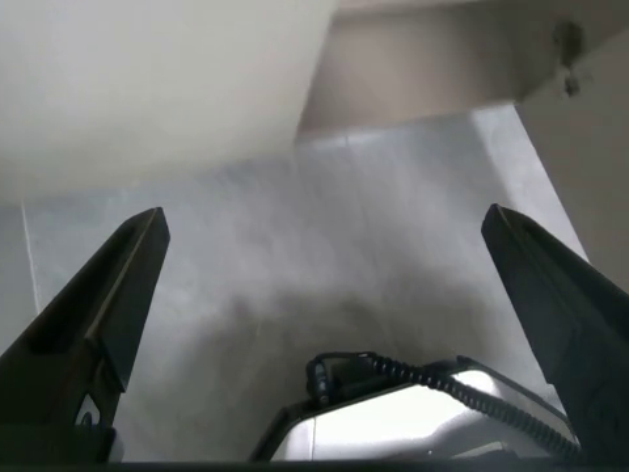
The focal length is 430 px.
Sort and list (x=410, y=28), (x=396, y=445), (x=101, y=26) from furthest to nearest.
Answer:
1. (x=410, y=28)
2. (x=396, y=445)
3. (x=101, y=26)

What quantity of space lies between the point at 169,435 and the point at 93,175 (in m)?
0.421

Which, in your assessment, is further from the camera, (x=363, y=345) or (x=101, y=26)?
(x=363, y=345)

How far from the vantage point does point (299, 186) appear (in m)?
0.711

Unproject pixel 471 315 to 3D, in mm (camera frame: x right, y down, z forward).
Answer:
(273, 139, 753)

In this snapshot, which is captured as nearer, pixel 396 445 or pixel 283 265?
pixel 396 445

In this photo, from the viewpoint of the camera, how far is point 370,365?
48.8 cm

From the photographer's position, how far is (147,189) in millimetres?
662

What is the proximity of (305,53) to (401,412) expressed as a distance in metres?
0.367

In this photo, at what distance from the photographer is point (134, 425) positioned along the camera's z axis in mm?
644

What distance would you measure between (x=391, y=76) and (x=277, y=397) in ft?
1.732

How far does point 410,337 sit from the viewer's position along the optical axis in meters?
0.730

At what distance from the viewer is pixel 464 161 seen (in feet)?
2.516

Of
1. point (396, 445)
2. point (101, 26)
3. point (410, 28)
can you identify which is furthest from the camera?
point (410, 28)

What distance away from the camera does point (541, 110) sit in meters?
0.650

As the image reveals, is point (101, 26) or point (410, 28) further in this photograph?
point (410, 28)

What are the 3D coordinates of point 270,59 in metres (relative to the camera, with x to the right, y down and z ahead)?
(-0.037, -0.146, 0.353)

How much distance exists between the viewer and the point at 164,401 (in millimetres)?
653

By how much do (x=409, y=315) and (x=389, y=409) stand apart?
0.296 m

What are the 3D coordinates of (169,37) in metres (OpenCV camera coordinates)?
(-0.100, -0.138, 0.291)

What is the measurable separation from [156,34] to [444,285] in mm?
610

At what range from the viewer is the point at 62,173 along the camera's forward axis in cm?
46.9

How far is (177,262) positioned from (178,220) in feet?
0.218
